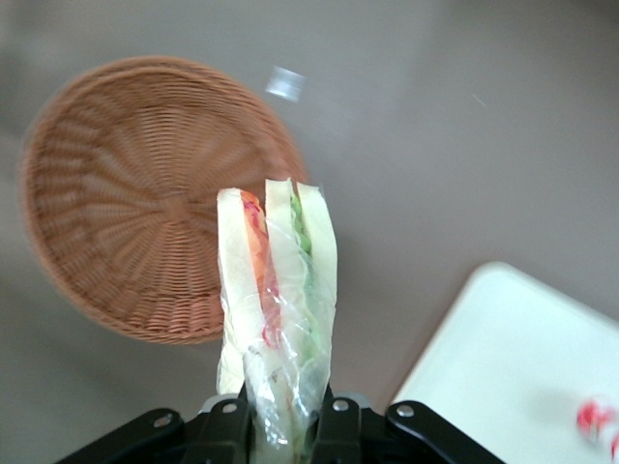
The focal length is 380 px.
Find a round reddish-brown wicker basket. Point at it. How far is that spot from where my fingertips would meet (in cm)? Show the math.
Where the fingertips would meet: at (284, 357), depth ≈ 16.3 cm
Round reddish-brown wicker basket: at (132, 152), depth ≈ 40.7 cm
Forward = object depth - fingertip depth = 40.7 - 16.3 = 24.4 cm
Right of the fingertips ≈ -18.4 cm
Down from the fingertips ≈ -14.5 cm
Straight-line distance = √(forward² + right² + down²) = √(24.4² + (-18.4)² + (-14.5)²) = 33.8 cm
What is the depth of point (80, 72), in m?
0.400
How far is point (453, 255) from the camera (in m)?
0.448
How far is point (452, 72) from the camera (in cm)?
40.6
